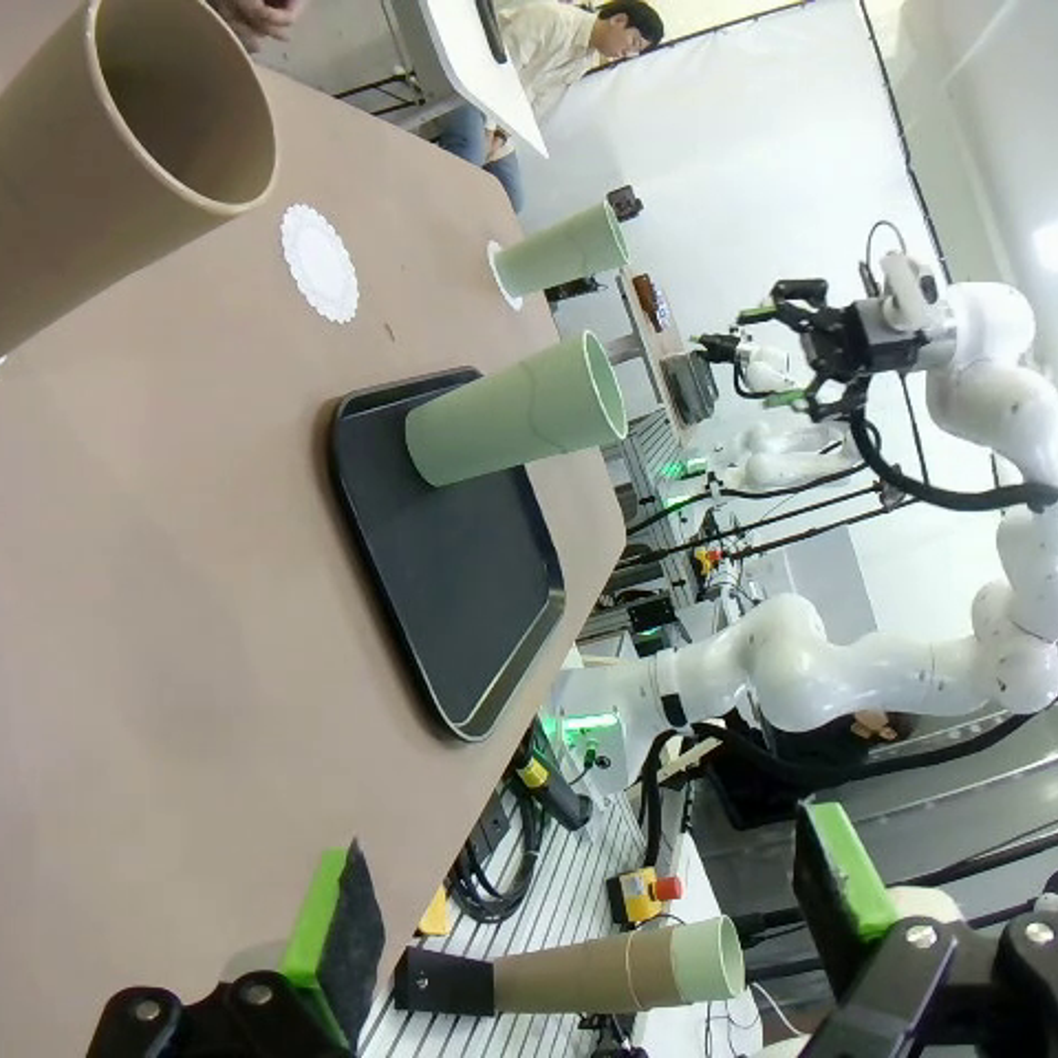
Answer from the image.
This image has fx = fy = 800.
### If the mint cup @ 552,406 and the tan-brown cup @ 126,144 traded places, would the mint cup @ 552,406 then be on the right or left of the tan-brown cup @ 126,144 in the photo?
left

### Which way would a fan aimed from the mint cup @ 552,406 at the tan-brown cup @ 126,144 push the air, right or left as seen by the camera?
left

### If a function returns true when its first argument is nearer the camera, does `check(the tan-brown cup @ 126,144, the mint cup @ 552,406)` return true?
yes

